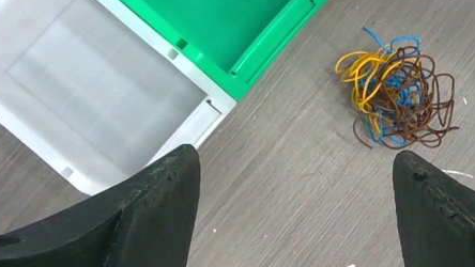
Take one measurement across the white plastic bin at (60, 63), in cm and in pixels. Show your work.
Real span ≈ 11.8 cm
Edge pixels: (28, 145), (137, 18)
Apparent span = √((137 − 28)² + (145 − 18)²) = 167 px
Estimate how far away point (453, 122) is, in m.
0.439
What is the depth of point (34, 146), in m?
0.324
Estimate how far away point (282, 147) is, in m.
0.420
